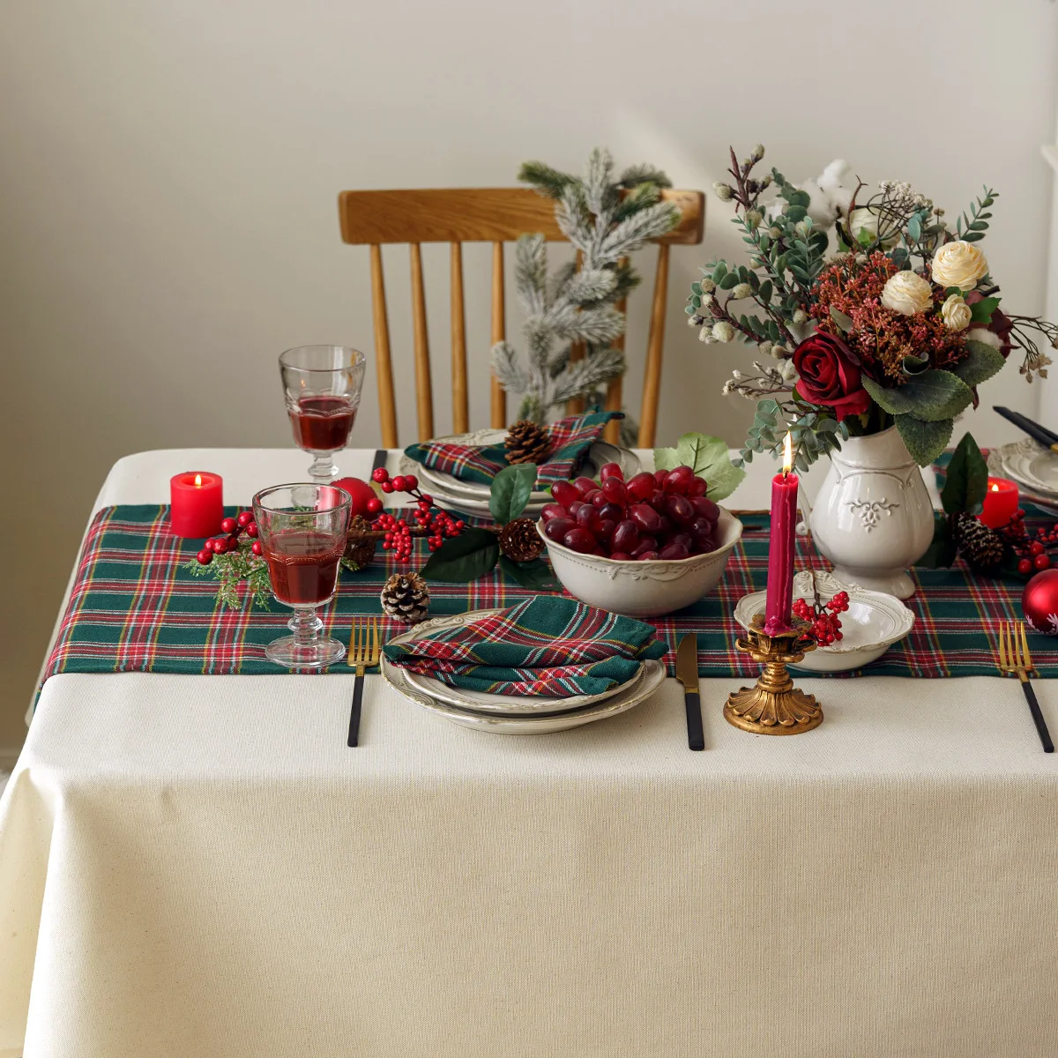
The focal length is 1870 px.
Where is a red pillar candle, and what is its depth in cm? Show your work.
Location: (781, 548)
Edges: (777, 633), (787, 434)
Size in pixels = sqrt((787 - 777)^2 + (633 - 434)^2) = 199 px
Physical size: about 17.0 cm
Depth = focal length * physical size / size in pixels = 1870 * 17.0 / 199 = 159.7 cm
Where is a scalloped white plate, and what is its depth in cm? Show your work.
Location: (530, 723)
Edges: (395, 689), (663, 681)
Size in pixels = sqrt((663 - 395)^2 + (689 - 681)^2) = 268 px
Physical size: about 24.1 cm
Depth = focal length * physical size / size in pixels = 1870 * 24.1 / 268 = 168.2 cm
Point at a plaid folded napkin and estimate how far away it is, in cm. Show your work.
Location: (534, 651)
Edges: (388, 657), (663, 644)
Size in pixels = sqrt((663 - 388)^2 + (657 - 644)^2) = 275 px
Physical size: about 25.4 cm
Depth = focal length * physical size / size in pixels = 1870 * 25.4 / 275 = 172.7 cm
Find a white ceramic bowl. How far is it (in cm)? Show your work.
Location: (642, 577)
Edges: (562, 583), (723, 568)
Size in pixels = sqrt((723 - 562)^2 + (583 - 568)^2) = 162 px
Physical size: about 16.0 cm
Depth = focal length * physical size / size in pixels = 1870 * 16.0 / 162 = 184.7 cm
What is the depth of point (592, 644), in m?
1.730
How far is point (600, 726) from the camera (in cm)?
170.0
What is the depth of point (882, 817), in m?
1.627
